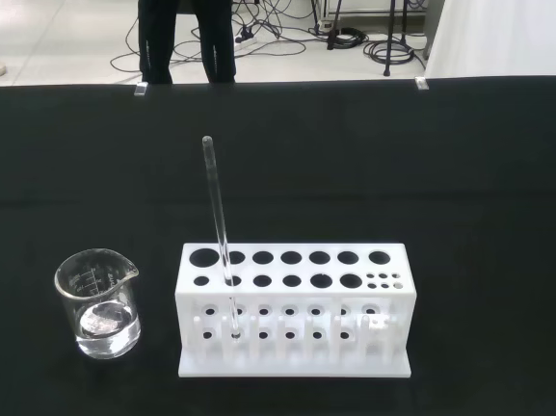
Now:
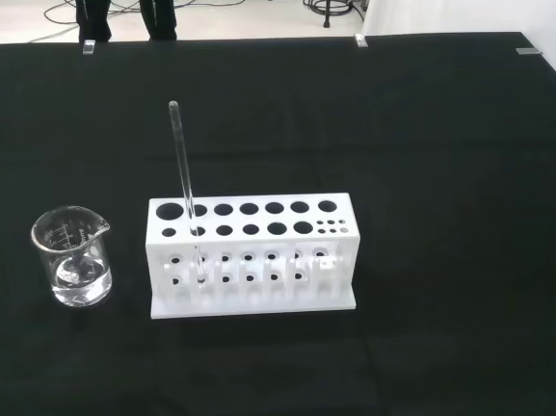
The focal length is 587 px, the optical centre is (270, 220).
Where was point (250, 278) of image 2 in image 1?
[290, 335]
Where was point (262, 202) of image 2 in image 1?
[306, 251]
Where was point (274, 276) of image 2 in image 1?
[317, 334]
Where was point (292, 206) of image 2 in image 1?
[339, 256]
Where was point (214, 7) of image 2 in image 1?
[274, 56]
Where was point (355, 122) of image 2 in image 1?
[413, 167]
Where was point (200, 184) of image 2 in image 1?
[243, 229]
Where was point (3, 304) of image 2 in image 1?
[24, 352]
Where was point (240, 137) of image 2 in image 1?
[288, 180]
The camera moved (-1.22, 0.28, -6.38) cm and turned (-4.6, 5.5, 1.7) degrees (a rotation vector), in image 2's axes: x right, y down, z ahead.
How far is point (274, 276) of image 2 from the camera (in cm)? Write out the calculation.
Same point in image 1: (317, 334)
Lens distortion: small
Corrected for the turn = (317, 334) rotated by (4.6, -5.5, -1.7) degrees = (263, 285)
Shift in x = 263 - 274 = -11 px
Pixels from centre = 263 - 270 = -7 px
Depth = (focal length · move right - pixels from centre · move ahead) / shift = (587 · (-1.22) - (-7) · (-6.38)) / (-11) = (-716.14 - 44.66) / (-11) = -760.8 / (-11) = 69.2 cm
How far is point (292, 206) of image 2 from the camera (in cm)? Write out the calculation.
Same point in image 1: (339, 256)
Lens distortion: small
Corrected for the turn = (339, 256) rotated by (4.6, -5.5, -1.7) degrees = (283, 208)
Shift in x = 283 - 292 = -9 px, too small to triangulate
Depth ≈ 65.9 cm
